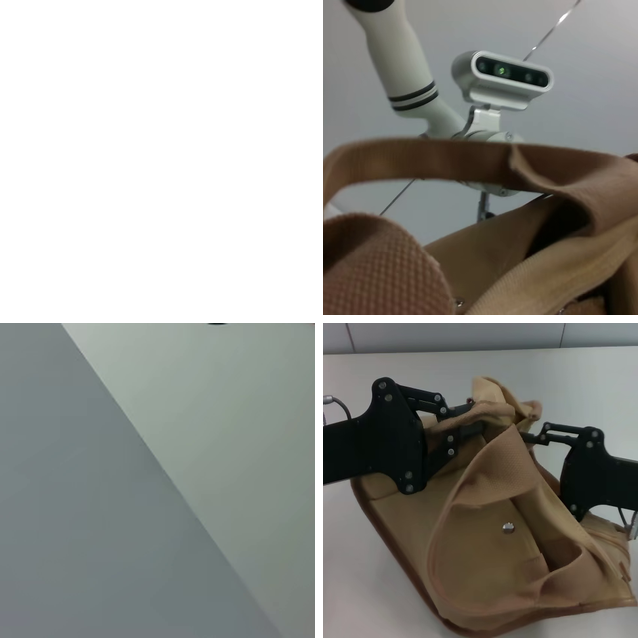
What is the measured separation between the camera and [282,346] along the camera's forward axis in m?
2.219

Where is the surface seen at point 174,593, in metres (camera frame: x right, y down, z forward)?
(0.014, 0.098, 0.805)

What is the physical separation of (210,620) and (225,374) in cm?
148.4

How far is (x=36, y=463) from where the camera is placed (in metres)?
0.820

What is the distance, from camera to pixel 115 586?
0.809m

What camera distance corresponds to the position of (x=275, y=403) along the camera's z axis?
221.2 centimetres

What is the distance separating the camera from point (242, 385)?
2.225 m

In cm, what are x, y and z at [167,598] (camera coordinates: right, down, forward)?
(0.8, 10.2, 80.5)

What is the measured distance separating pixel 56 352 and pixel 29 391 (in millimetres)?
43

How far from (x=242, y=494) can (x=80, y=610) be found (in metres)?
1.423

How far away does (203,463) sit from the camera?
2224 mm

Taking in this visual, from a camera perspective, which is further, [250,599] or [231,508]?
[231,508]

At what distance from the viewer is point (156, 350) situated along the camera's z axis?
2261 millimetres

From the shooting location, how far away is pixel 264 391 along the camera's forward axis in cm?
221.7

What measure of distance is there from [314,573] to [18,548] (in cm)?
144.2

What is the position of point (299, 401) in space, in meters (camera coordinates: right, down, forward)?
(0.335, -0.188, 2.204)

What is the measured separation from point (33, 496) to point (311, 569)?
1.442m

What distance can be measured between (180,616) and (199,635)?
0.075 feet

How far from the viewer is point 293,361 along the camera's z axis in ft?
7.262
